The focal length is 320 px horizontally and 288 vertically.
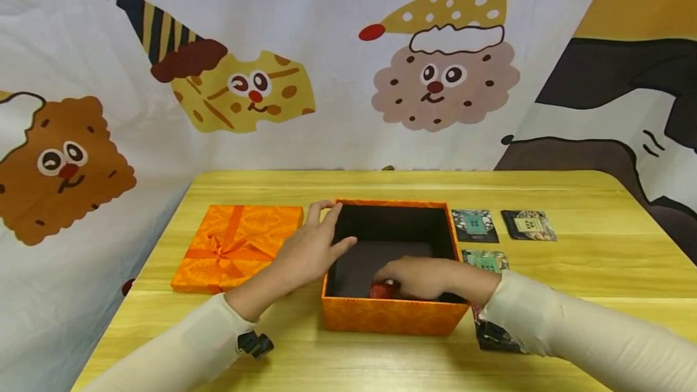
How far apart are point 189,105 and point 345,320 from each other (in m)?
0.516

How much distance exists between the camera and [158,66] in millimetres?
542

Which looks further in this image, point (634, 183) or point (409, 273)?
point (634, 183)

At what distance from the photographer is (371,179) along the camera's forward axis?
0.771m

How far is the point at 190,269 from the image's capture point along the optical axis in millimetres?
548

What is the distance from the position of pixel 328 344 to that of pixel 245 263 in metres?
0.199

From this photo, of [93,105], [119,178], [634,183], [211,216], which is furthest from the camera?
[634,183]

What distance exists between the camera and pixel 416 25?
0.477m

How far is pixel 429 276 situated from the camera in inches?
15.69

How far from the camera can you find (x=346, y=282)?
0.580 m

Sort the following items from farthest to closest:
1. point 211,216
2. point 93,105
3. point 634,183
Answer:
point 634,183, point 211,216, point 93,105

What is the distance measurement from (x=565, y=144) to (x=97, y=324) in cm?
101.3

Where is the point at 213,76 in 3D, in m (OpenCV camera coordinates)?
(-0.238, -0.233, 0.550)

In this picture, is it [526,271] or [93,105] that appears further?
[526,271]

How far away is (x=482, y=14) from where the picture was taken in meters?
0.472

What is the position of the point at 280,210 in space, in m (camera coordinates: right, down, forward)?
(-0.139, 0.031, 0.652)

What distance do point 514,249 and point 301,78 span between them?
0.540m

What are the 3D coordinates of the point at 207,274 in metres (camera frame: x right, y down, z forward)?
(-0.235, 0.144, 0.540)

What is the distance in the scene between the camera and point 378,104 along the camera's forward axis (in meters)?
0.608

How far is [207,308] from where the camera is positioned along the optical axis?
0.370 meters

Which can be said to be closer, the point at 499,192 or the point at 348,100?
the point at 348,100

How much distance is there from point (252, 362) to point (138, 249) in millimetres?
339

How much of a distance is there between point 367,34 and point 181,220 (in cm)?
53.7
